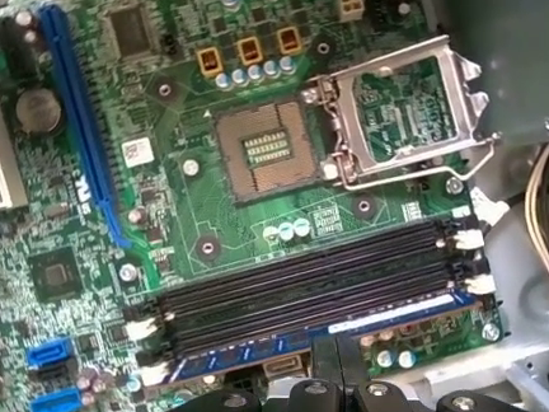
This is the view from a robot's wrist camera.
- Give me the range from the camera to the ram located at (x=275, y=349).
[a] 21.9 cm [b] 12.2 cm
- a
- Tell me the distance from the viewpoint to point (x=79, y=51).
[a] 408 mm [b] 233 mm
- b
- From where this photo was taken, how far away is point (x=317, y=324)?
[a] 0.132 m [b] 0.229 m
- b
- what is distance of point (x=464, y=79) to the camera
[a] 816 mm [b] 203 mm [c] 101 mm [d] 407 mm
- b
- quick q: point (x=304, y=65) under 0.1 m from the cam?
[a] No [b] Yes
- a
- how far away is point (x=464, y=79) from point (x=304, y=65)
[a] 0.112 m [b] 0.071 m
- b
